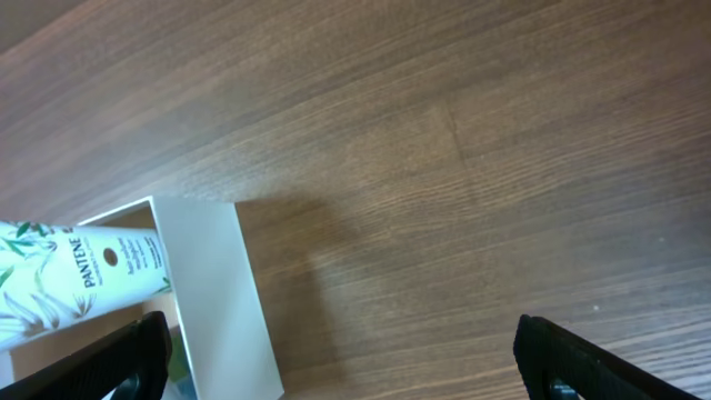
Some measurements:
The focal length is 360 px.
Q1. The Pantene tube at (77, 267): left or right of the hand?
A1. Left, no doubt.

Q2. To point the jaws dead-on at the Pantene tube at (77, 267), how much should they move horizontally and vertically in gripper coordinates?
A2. It's 15.9 centimeters to the left and 5.1 centimeters down in the gripper's frame.

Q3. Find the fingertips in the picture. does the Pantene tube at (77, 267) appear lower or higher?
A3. The Pantene tube at (77, 267) is higher in the picture.

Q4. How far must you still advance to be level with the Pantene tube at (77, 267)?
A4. Estimated 9.8 centimeters.

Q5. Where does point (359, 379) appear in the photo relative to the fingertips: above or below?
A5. Point (359, 379) appears below the fingertips in the photo.

